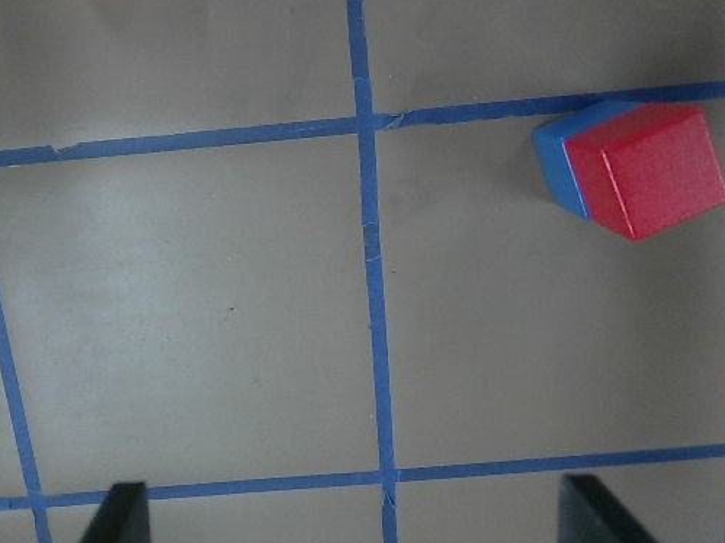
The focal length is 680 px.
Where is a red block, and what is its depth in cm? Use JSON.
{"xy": [647, 166], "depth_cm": 31.6}
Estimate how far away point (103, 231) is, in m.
0.42
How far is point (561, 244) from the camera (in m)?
0.42
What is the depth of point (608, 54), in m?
0.39
